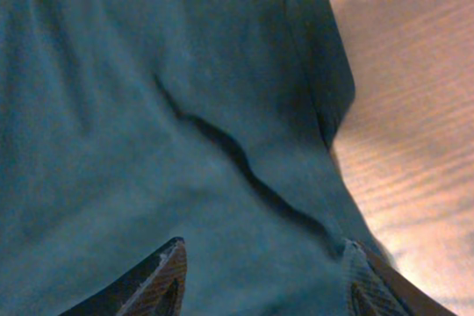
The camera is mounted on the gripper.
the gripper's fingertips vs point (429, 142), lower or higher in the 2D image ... lower
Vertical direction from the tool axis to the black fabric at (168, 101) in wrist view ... up
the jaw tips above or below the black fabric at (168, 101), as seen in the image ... below
